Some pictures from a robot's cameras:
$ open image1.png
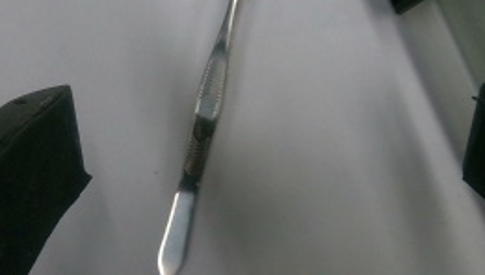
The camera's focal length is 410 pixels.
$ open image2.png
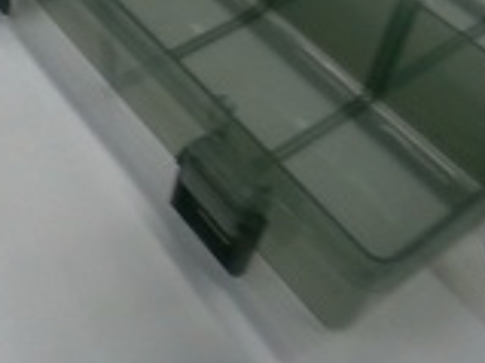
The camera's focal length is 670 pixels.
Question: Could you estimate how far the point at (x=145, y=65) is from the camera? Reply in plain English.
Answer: Approximately 170 millimeters.

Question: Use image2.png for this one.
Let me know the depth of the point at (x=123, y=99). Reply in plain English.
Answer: I'd estimate 197 millimeters.

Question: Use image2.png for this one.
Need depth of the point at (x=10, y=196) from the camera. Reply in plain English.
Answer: Close to 178 millimeters.

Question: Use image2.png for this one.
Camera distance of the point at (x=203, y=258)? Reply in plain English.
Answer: I'd say 176 millimeters.

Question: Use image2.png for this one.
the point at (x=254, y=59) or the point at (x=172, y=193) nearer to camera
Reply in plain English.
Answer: The point at (x=172, y=193).

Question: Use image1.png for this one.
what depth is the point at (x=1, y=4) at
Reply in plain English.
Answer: Roughly 123 millimeters.

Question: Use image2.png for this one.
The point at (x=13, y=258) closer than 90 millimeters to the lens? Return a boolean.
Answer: false

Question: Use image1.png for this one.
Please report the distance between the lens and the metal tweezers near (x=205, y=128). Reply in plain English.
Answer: About 120 millimeters from the camera.

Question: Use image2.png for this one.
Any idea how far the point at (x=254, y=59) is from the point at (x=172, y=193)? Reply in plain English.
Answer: Straight line: 64 millimeters.

